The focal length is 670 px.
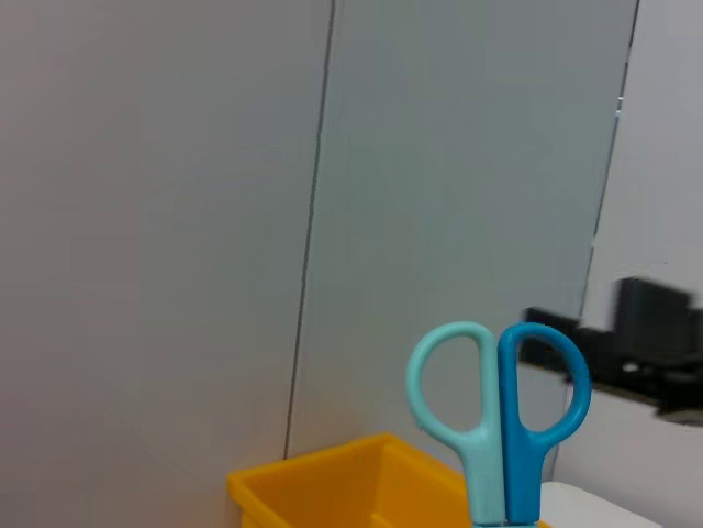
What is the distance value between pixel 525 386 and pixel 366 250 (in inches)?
11.68

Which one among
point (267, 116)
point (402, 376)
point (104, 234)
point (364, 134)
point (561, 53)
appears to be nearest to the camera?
point (104, 234)

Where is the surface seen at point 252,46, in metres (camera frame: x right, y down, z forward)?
(-0.050, -0.121, 0.368)

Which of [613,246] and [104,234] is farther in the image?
[613,246]

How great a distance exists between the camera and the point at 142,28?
12.74 inches

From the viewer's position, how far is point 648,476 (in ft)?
2.244

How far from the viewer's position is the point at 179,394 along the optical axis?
1.248ft

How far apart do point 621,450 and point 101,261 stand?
583 mm

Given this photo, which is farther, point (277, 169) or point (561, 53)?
point (561, 53)

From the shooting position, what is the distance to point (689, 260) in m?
0.651

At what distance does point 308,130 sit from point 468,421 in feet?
1.080

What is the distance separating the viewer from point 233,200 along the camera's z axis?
1.246 ft

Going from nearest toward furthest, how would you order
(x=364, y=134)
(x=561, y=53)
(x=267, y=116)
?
(x=267, y=116), (x=364, y=134), (x=561, y=53)

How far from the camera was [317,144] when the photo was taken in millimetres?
417

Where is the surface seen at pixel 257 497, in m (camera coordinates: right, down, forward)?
(-0.055, 0.145, 0.425)

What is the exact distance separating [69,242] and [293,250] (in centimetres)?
14.0

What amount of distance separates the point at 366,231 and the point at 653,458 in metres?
0.427

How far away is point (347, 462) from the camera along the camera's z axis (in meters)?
0.474

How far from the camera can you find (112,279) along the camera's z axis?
339mm

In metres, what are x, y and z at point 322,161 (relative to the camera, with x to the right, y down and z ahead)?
(-0.014, -0.067, 0.420)

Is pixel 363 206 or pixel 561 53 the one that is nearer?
pixel 363 206

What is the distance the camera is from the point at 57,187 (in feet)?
1.019

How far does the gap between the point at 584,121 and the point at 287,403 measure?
0.409 meters
